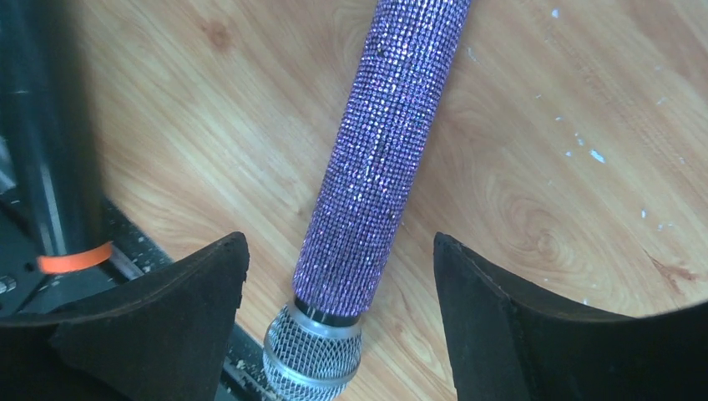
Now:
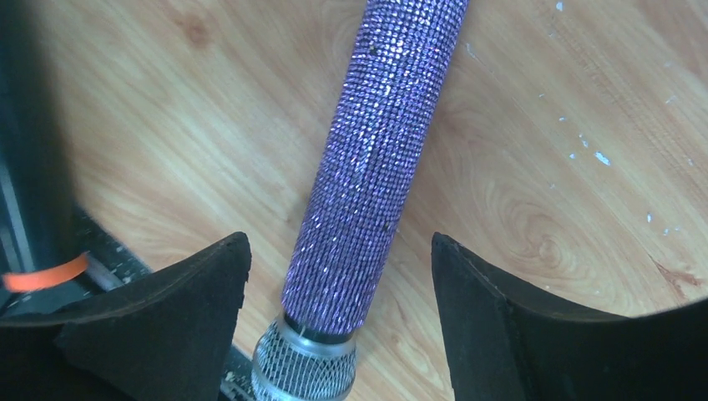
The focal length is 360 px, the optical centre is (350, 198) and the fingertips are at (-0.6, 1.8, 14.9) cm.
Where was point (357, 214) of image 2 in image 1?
[364, 203]
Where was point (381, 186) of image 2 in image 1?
[387, 177]
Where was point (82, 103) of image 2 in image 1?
[111, 99]
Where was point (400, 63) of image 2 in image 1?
[405, 64]
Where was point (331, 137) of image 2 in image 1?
[341, 132]
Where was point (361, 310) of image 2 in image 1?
[367, 295]
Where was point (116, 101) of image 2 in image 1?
[143, 99]
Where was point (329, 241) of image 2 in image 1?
[337, 228]
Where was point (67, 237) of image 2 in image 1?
[94, 226]
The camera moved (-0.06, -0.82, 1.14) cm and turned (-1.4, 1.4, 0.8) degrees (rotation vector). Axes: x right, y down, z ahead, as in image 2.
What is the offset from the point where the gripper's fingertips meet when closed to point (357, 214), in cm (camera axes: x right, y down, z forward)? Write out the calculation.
Same point in image 1: (364, 203)
Lens distortion: small
Corrected for the turn = (364, 203) rotated by (1.4, -1.4, -0.8) degrees = (355, 194)
Parallax in y = 194 - 214 = -20 px
Pixels from centre = 194 - 198 = -4 px
Depth = (focal length * move down - pixels from centre * move ahead) / parallax = (360 * (-0.82) - (-4) * 1.14) / (-20) = (-295.2 - (-4.56)) / (-20) = -290.64 / (-20) = 14.5 cm
Right of the camera = (x - centre x) * depth / focal length = (357 - 350) * 14.5 / 360 = 0.3 cm
Down from the camera = (y - centre y) * depth / focal length = (214 - 198) * 14.5 / 360 = 0.6 cm
Offset = (right, down, depth) - fingertips = (0.3, 0.6, 14.5) - (-0.6, 1.8, 14.9) = (0.9, -1.2, -0.4) cm
Between the fingers? maybe
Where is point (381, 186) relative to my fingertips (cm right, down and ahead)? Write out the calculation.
Same point in image 1: (387, 177)
Lens distortion: small
Corrected for the turn = (387, 177) rotated by (1.4, -1.4, -0.8) degrees = (378, 168)
Parallax in y = 168 - 186 = -18 px
Pixels from centre = 168 - 198 = -30 px
Depth = (focal length * move down - pixels from centre * move ahead) / parallax = (360 * (-0.82) - (-30) * 1.14) / (-18) = (-295.2 - (-34.2)) / (-18) = -261 / (-18) = 14.5 cm
Right of the camera = (x - centre x) * depth / focal length = (381 - 350) * 14.5 / 360 = 1.2 cm
Down from the camera = (y - centre y) * depth / focal length = (186 - 198) * 14.5 / 360 = -0.5 cm
Offset = (right, down, depth) - fingertips = (1.2, -0.5, 14.5) - (-0.6, 1.8, 14.9) = (1.8, -2.3, -0.4) cm
Between the fingers? maybe
